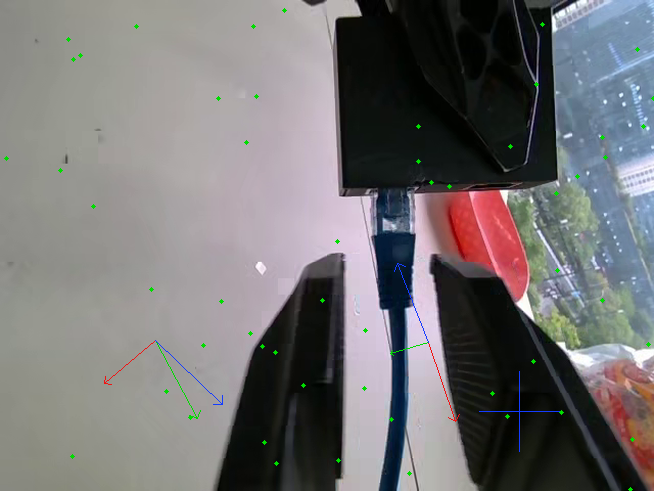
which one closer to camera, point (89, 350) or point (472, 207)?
Point (89, 350)

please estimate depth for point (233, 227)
Roughly 23.7 cm

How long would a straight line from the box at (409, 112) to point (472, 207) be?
Roughly 38.2 cm

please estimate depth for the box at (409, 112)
Roughly 9.5 cm

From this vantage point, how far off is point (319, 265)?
Roughly 9.0 cm

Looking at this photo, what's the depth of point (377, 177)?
Roughly 9.6 cm

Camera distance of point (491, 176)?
Roughly 9.6 cm

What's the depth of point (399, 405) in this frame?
Roughly 10.2 cm

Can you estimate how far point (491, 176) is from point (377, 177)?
Roughly 2.7 cm

